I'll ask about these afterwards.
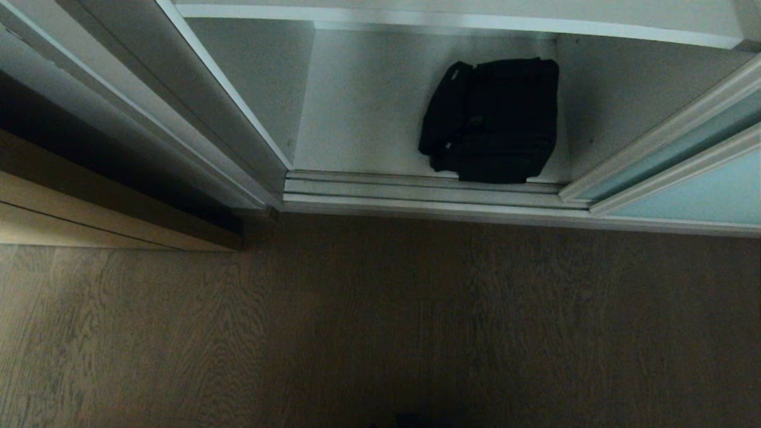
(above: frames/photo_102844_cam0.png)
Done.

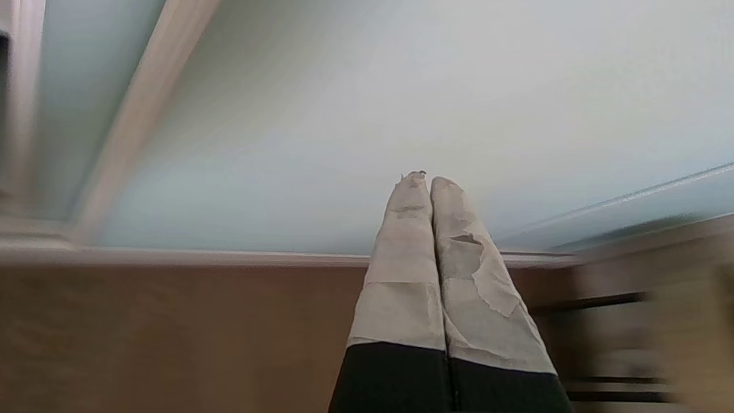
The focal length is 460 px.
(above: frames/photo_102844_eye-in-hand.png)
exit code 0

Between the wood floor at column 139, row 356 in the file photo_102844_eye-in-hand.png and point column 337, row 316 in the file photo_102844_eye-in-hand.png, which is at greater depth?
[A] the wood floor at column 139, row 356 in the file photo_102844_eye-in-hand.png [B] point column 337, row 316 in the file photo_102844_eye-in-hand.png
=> B
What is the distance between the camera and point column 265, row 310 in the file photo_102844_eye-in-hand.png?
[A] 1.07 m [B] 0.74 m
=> A
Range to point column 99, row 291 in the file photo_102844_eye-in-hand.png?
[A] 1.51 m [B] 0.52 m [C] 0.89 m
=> C
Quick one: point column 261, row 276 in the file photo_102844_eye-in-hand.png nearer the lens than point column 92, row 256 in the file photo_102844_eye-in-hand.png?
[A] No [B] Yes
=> A
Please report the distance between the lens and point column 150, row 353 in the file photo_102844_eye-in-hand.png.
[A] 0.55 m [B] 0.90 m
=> B
